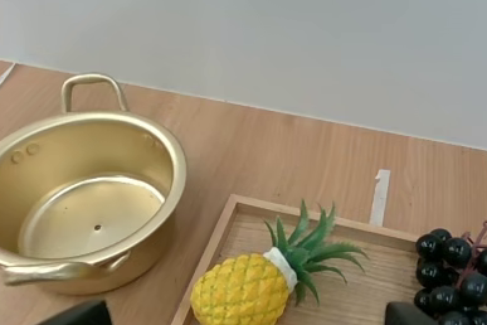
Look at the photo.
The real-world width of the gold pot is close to 15.9 centimeters.
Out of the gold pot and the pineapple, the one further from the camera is the gold pot.
